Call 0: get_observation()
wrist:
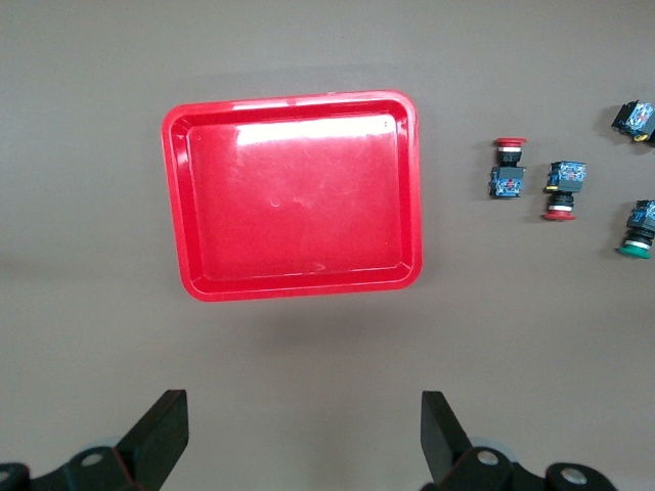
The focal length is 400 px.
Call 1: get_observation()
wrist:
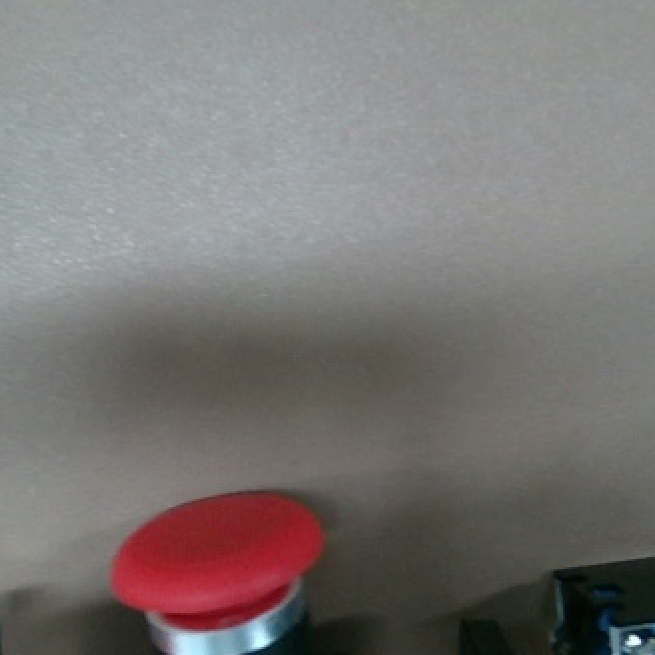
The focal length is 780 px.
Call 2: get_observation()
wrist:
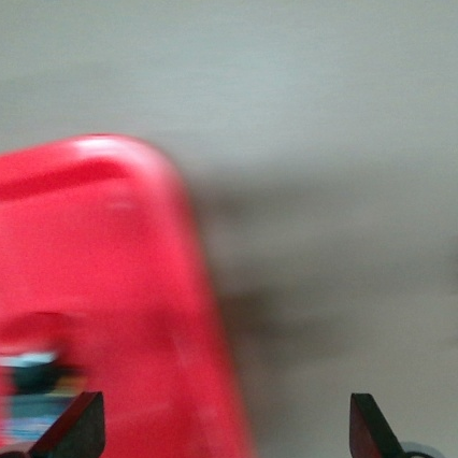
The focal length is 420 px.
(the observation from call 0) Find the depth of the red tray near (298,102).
50.7 cm.
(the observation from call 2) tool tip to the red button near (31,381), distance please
14.3 cm.
